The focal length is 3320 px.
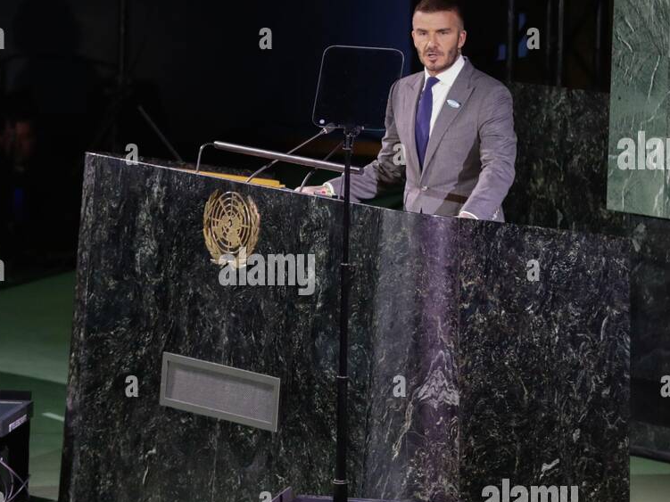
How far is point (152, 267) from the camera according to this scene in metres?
10.9

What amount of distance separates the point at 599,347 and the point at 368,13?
13.2 meters

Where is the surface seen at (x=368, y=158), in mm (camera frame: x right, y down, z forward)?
(224, -629, 22510)

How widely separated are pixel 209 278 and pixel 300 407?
731 mm

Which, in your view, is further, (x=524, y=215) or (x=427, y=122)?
(x=524, y=215)

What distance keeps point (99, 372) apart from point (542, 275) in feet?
6.60

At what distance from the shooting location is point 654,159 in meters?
14.8

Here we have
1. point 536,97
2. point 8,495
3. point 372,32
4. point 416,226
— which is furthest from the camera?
point 372,32

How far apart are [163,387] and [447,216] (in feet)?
4.61

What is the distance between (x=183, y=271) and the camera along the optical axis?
35.1 feet

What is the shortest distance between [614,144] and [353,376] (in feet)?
17.6

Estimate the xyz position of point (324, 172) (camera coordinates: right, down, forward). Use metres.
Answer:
(-0.07, -0.54, 22.94)

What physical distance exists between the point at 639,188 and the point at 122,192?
4172mm

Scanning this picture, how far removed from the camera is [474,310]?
31.2 ft

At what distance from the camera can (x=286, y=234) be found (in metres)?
10.0

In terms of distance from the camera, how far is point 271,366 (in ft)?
33.4

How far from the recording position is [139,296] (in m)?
11.0

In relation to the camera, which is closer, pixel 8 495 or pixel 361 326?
pixel 361 326

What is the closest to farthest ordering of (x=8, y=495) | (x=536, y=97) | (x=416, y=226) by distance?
(x=416, y=226), (x=8, y=495), (x=536, y=97)

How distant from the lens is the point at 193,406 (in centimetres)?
1060

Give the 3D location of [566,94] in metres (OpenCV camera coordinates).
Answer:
(1.01, -0.68, 14.50)

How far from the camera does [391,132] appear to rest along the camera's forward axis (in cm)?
1061
